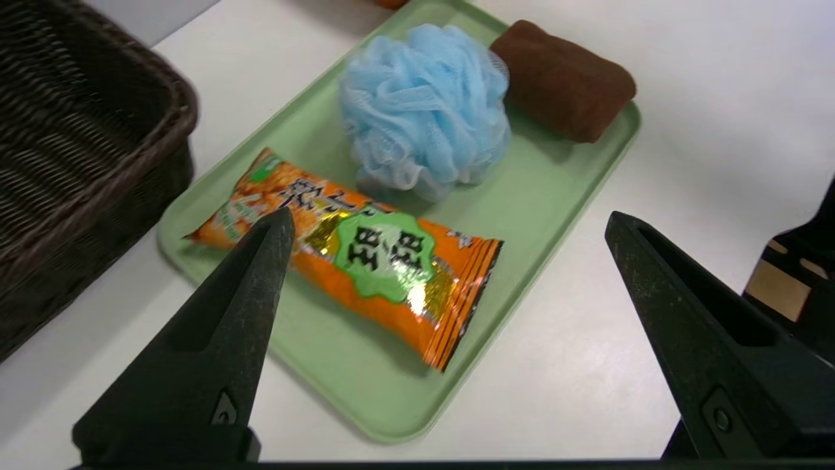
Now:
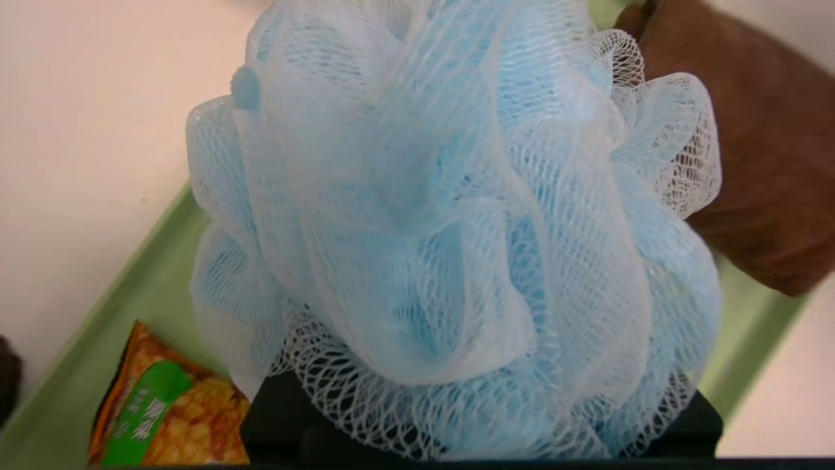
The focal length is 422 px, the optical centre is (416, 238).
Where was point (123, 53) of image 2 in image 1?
[274, 56]
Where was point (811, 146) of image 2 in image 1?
[581, 71]
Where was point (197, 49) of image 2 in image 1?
[310, 55]
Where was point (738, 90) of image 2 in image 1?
[548, 51]
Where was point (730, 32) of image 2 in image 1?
[546, 35]
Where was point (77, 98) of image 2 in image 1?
[248, 72]
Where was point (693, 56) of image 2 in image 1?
[529, 40]
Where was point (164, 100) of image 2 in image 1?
[290, 74]
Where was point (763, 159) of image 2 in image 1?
[559, 73]
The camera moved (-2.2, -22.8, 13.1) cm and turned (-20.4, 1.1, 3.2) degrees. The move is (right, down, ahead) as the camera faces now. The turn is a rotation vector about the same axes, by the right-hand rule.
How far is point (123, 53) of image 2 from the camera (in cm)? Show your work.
In image 1: (274, 56)
Lens distortion: small
With the camera's turn undone = (274, 56) rotated by (20.4, -1.1, -3.2) degrees = (208, -156)
Shift in y = -156 - 53 = -209 px
Pixels from centre = -156 - 238 = -394 px
Depth = (focal length · move down - pixels from centre · move ahead) / shift = (422 · (-22.8) - (-394) · 13.1) / (-209) = (-9621.6 - (-5161.4)) / (-209) = -4460.2 / (-209) = 21.3 cm
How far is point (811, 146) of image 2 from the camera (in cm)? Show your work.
In image 1: (581, 71)
Lens distortion: small
With the camera's turn undone = (581, 71) rotated by (20.4, -1.1, -3.2) degrees = (596, -152)
Shift in y = -152 - 146 = -298 px
Pixels from centre = -152 - 238 = -390 px
Depth = (focal length · move down - pixels from centre · move ahead) / shift = (422 · (-22.8) - (-390) · 13.1) / (-298) = (-9621.6 - (-5109)) / (-298) = -4512.6 / (-298) = 15.1 cm
